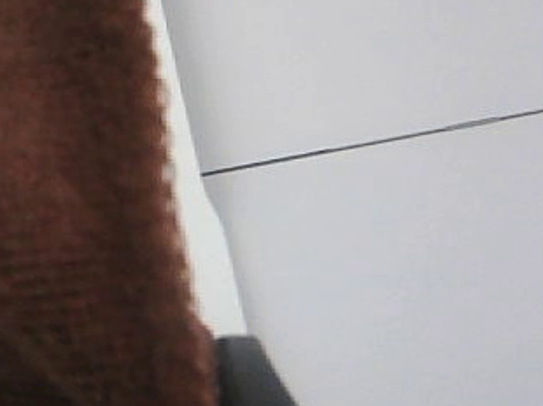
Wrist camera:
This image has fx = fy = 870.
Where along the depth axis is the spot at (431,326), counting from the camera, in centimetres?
about 74.0 cm
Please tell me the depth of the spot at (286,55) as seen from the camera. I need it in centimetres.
about 69.7 cm
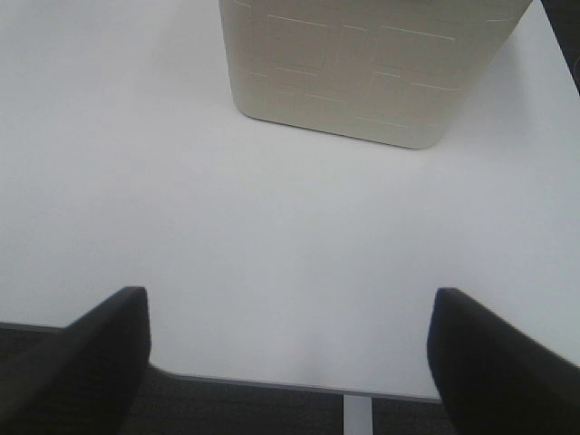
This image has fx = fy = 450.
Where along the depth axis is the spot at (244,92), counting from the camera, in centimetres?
about 36.3 cm
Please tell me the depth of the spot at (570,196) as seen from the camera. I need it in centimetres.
about 37.1 cm
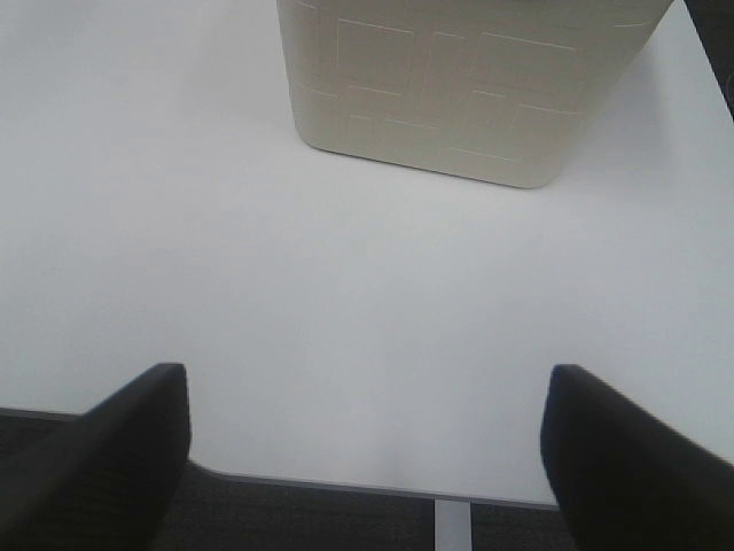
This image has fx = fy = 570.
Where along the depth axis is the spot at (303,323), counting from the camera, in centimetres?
about 31.7 cm
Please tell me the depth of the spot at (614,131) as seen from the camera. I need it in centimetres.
about 43.3 cm
